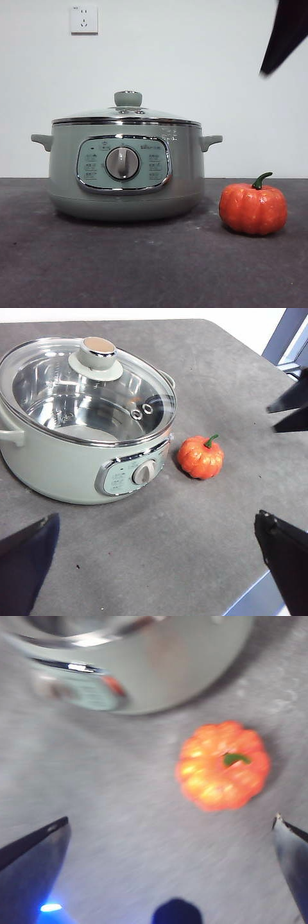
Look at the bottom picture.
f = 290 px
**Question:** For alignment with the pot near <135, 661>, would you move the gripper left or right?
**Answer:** Confirmed: left.

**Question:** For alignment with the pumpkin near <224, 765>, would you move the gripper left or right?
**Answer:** Confirmed: right.

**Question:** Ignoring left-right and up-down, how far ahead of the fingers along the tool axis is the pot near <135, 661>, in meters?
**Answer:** Approximately 0.124 m.

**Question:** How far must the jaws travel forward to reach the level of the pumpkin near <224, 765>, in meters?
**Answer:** About 0.114 m along the axis.

